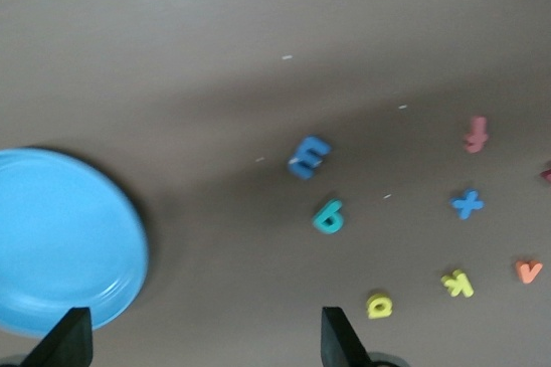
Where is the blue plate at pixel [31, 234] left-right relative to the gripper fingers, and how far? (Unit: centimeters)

left by 18.3 cm

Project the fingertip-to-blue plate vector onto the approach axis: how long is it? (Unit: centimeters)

20.7 cm

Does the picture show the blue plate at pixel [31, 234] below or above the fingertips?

above

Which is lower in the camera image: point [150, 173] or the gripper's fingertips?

the gripper's fingertips

